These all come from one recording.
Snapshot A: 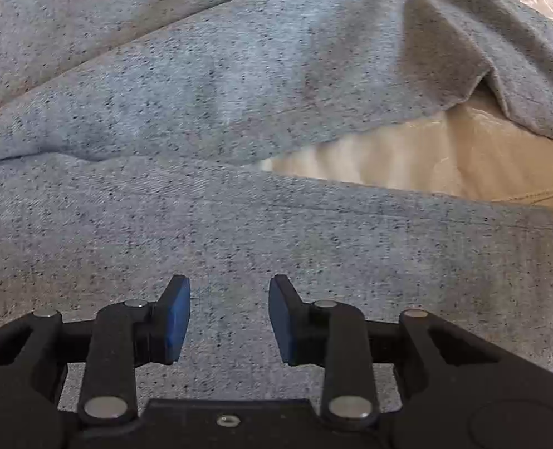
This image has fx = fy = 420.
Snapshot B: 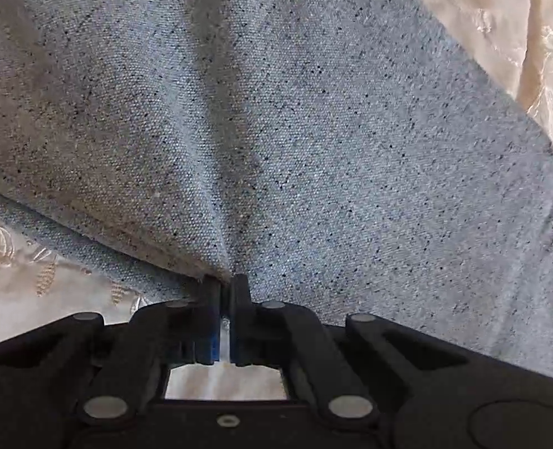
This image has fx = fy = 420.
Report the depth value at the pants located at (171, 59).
14.1 cm.
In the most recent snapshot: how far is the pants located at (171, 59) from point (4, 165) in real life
7.5 cm.
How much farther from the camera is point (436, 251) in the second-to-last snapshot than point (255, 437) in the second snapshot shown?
18.3 cm.
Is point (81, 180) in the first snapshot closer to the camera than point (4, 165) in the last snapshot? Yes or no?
No.
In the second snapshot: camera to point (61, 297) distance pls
14.7 cm.
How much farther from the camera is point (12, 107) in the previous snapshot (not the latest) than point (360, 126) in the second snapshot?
3.3 cm.
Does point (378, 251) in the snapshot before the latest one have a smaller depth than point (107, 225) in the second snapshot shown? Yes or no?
No.
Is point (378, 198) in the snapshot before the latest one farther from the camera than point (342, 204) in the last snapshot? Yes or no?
Yes.
